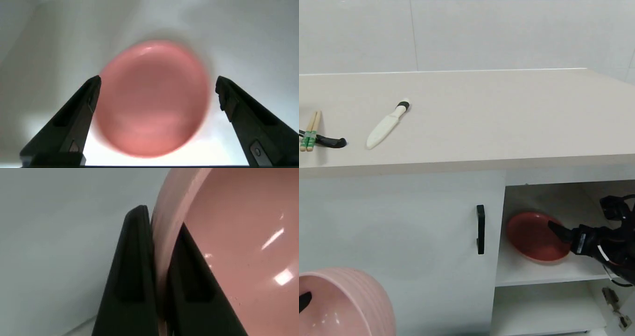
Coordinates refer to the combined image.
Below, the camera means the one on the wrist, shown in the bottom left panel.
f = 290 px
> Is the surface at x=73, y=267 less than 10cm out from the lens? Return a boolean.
false
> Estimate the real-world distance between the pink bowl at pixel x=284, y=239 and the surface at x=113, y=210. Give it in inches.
approx. 6.7in
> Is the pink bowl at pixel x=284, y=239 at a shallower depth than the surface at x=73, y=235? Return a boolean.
true
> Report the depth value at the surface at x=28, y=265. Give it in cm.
approx. 27.9cm
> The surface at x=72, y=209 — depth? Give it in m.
approx. 0.251m
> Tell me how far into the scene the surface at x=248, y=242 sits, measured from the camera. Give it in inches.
approx. 6.8in
